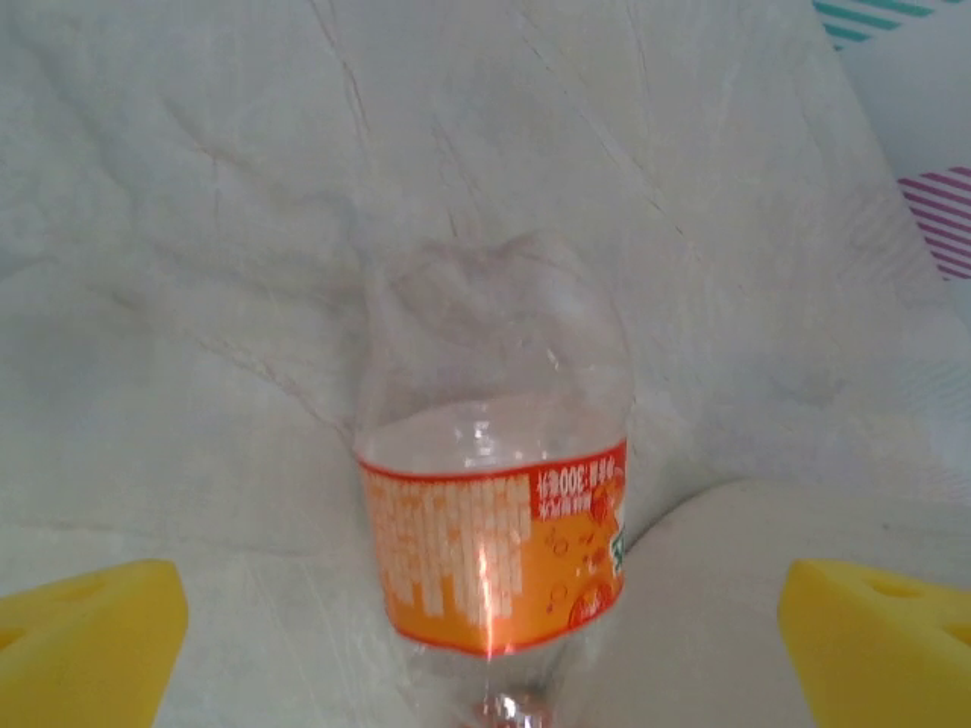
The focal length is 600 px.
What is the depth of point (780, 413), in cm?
26.3
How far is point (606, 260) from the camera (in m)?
0.20
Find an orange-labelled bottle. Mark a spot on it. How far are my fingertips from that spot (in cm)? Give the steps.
Where the fingertips would meet: pixel (481, 591), depth ~ 9.3 cm
Orange-labelled bottle: pixel (492, 554), depth ~ 12.1 cm
Forward = object depth - fingertip depth = 12.1 - 9.3 = 2.8 cm
Right of the fingertips ~ 0.2 cm
Down from the fingertips ~ 0.3 cm
Straight-line distance = sqrt(forward**2 + right**2 + down**2) = sqrt(2.8**2 + 0.2**2 + 0.3**2) = 2.8 cm
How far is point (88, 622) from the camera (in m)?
0.07
